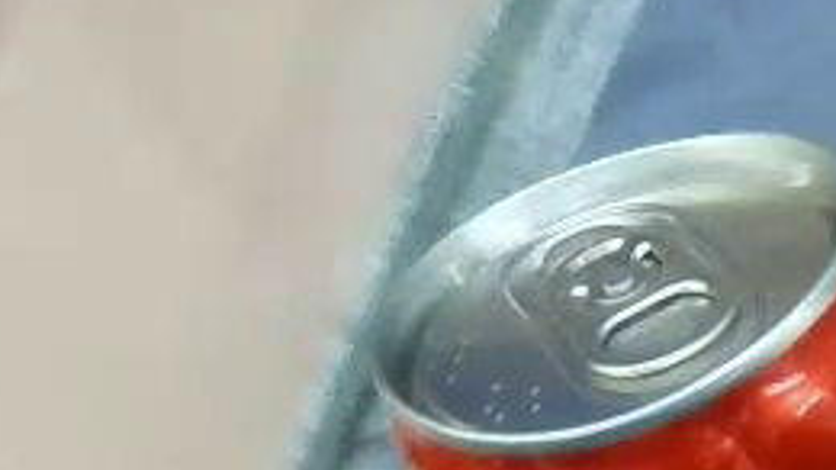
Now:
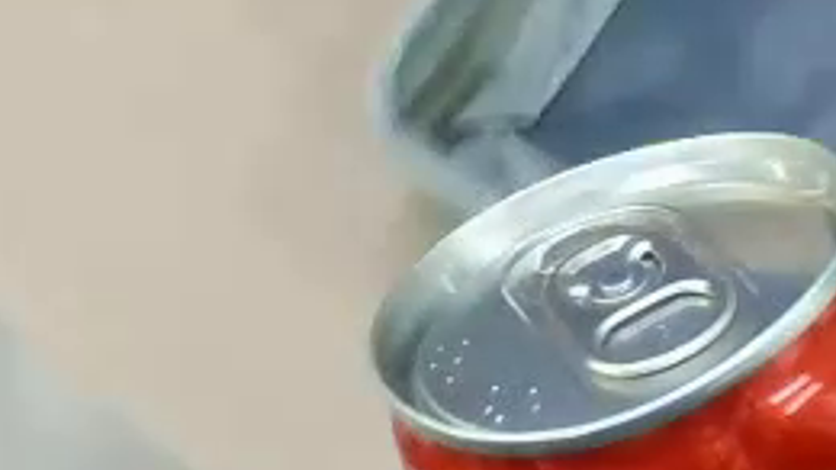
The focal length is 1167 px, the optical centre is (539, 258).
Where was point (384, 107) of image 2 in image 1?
out of view
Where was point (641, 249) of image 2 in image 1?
moved
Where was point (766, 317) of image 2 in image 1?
moved
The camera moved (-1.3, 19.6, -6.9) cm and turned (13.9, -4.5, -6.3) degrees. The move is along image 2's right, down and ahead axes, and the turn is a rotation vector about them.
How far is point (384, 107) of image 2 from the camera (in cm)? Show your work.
Same point in image 1: out of view, so can't triangulate
Estimated depth ≈ 36.2 cm
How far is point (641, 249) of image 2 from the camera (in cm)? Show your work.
Same point in image 1: it moved, so can't triangulate
Estimated depth ≈ 12.1 cm
